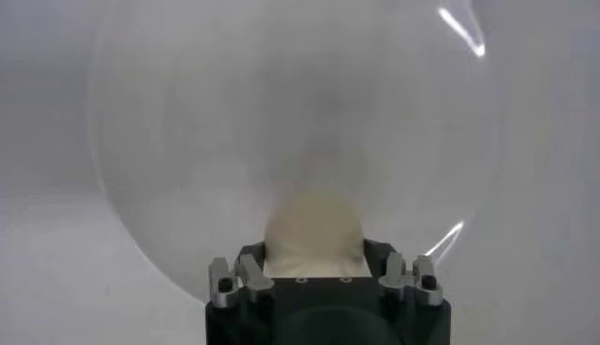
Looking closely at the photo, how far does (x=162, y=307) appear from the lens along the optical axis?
0.845 feet

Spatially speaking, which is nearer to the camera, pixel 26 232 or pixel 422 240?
pixel 26 232

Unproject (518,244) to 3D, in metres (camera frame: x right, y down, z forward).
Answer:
(0.231, 0.073, 0.331)

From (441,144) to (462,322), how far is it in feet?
0.629

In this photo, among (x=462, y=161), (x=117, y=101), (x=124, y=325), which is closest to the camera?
(x=117, y=101)

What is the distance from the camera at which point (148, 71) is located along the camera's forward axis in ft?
0.743

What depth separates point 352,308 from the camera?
139 millimetres

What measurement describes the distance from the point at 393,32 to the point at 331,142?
0.107 metres

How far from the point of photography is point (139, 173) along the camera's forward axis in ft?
0.773

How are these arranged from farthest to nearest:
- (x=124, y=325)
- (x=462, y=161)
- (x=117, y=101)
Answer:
(x=462, y=161), (x=124, y=325), (x=117, y=101)

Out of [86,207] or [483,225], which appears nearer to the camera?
[86,207]

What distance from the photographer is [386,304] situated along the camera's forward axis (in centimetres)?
14.7

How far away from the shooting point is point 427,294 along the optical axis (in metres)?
0.147

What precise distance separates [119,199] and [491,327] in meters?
0.389

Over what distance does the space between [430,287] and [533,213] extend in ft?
0.840

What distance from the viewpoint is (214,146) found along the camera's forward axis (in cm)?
25.0

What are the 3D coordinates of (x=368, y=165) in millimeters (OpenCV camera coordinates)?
(59, -10, 281)

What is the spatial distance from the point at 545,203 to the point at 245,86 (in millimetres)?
335

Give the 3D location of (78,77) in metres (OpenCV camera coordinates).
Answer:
(-0.166, -0.073, 0.227)

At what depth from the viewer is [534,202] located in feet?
1.082

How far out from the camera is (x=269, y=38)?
0.249 meters

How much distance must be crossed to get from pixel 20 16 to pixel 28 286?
7.74 inches

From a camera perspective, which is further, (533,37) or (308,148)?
(533,37)
